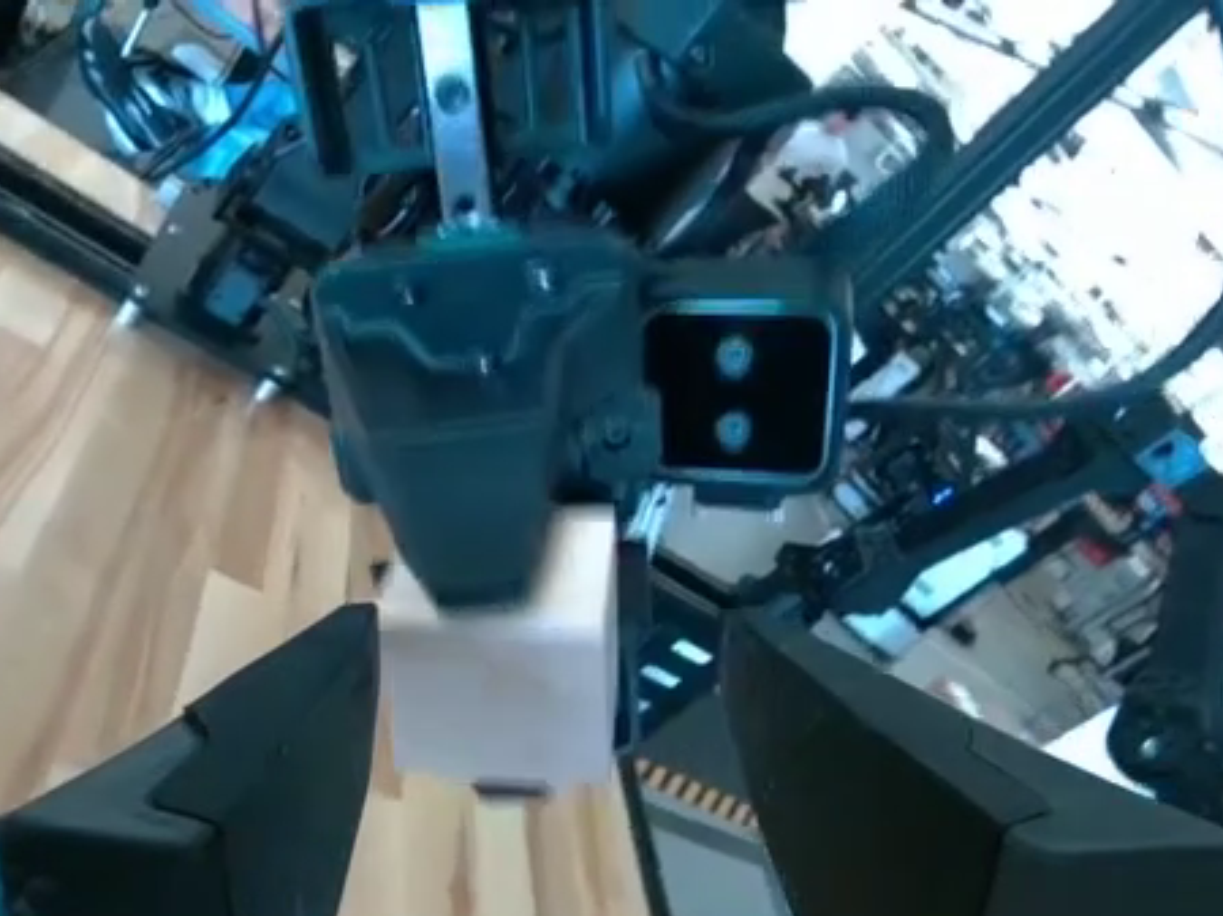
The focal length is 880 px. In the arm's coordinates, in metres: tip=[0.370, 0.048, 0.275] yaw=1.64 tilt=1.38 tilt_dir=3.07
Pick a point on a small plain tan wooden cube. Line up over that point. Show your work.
Small plain tan wooden cube: pixel (501, 683)
Spot straight below the gripper: (451, 757)
Offset right in the image ≈ 0.000 m
Offset up in the image ≈ 0.006 m
Image right, in the arm's axes = (cos(yaw), sin(yaw)) = (cos(1.64), sin(1.64)) = (-0.069, 0.998)
Image up, in the arm's axes = (-sin(yaw), cos(yaw)) = (-0.998, -0.069)
Move = offset right × image right + offset up × image up = 0.000 × (-0.069, 0.998) + 0.006 × (-0.998, -0.069) = (-0.006, 0.000) m
New position = tip + move = (0.370, 0.048) + (-0.006, 0.000) = (0.364, 0.048) m
Distance to move = √((-0.006)² + 0.000²) = 0.006 m
Already lined up (within 0.02 m)? 0.006 < 0.02, so yes
